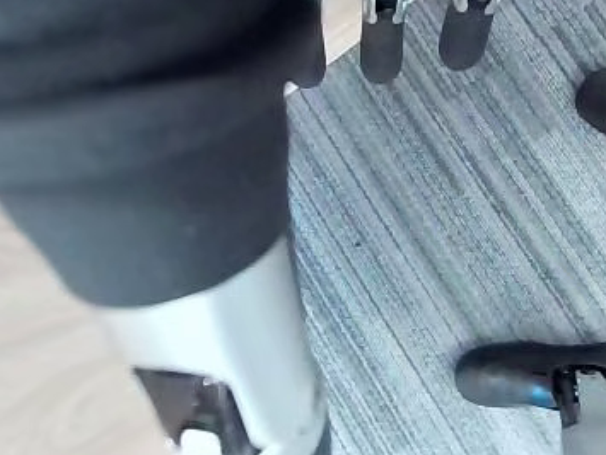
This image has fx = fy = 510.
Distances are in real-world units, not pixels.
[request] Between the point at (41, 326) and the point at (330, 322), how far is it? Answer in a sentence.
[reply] The distance of the point at (330, 322) from the point at (41, 326) is about 13.3 in.
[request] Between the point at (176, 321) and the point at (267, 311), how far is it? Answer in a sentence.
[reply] The distance of the point at (267, 311) from the point at (176, 321) is about 0.4 in.
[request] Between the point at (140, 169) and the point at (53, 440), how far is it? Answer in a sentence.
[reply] The distance of the point at (53, 440) from the point at (140, 169) is about 16.2 in.
